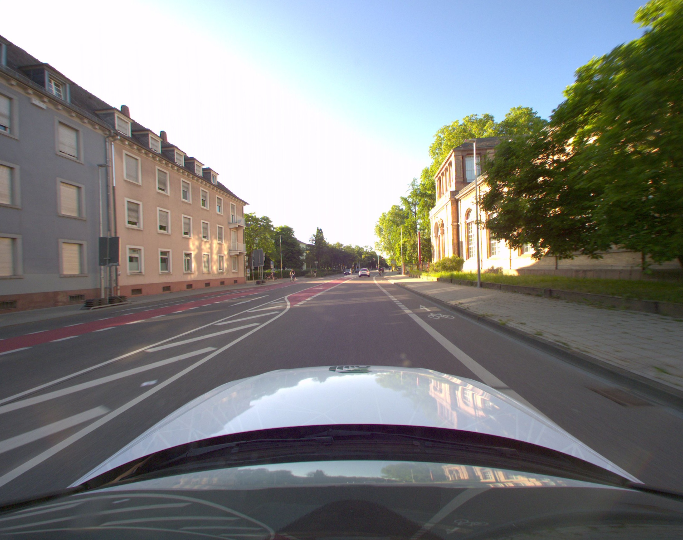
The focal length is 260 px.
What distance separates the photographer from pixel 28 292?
12.9 meters

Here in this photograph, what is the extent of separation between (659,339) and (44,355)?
11517 mm

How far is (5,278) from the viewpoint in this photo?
12.1 metres

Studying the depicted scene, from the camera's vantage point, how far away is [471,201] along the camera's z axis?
1070 cm

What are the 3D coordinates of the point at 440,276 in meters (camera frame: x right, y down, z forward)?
(8.47, 0.71, 22.98)

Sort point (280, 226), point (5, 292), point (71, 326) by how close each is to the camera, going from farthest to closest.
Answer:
1. point (280, 226)
2. point (5, 292)
3. point (71, 326)

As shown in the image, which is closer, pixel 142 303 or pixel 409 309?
pixel 409 309

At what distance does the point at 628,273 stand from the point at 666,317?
8870 millimetres

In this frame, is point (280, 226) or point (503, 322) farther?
point (280, 226)

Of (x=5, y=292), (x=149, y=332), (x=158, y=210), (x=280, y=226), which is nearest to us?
(x=149, y=332)

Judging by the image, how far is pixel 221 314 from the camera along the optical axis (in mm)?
8921

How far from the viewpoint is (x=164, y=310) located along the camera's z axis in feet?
36.5

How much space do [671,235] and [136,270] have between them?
27.5 m

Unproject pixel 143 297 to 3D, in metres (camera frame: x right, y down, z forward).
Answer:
(-14.85, 2.07, 18.71)

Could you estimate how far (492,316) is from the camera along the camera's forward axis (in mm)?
7156

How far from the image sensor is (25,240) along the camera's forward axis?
12.9 m

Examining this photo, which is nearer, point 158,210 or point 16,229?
point 16,229

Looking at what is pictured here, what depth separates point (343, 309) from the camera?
966cm

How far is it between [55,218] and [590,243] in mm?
24500

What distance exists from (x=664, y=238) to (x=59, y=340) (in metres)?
15.3

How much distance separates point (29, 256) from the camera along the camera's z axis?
13.0m

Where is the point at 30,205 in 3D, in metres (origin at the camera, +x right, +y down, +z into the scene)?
(-16.18, -3.21, 13.08)

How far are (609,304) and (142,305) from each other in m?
20.7
